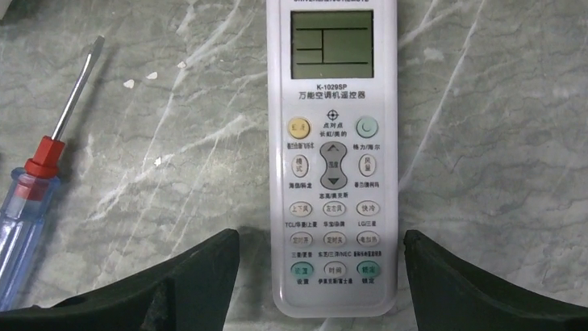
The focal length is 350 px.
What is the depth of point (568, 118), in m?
0.153
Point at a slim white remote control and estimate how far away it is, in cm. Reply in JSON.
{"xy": [332, 38], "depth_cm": 13.1}
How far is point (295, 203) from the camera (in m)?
0.131
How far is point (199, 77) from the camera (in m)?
0.151
